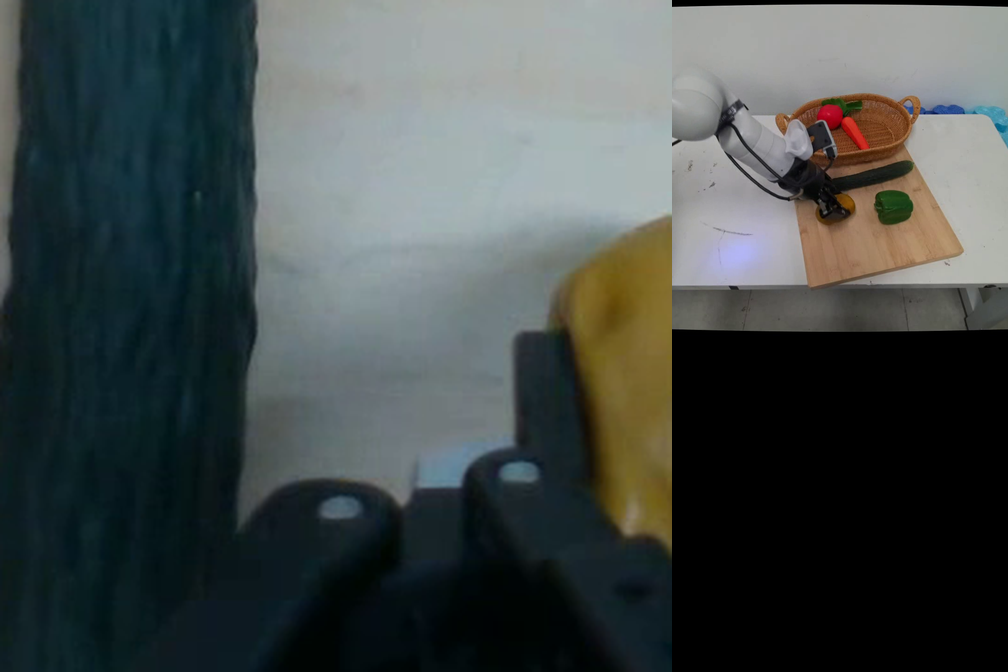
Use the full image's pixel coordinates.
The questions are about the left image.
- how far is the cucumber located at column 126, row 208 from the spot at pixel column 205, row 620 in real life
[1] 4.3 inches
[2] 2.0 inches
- [1] 4.3 inches
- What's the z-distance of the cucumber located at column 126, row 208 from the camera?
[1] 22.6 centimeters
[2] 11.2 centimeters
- [1] 22.6 centimeters
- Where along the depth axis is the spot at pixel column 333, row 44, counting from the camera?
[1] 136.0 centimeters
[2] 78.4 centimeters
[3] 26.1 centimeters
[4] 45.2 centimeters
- [3] 26.1 centimeters
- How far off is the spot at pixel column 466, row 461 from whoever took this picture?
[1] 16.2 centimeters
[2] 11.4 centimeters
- [1] 16.2 centimeters
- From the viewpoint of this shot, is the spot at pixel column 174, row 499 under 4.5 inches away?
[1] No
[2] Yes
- [1] No
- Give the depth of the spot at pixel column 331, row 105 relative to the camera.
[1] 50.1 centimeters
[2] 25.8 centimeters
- [2] 25.8 centimeters
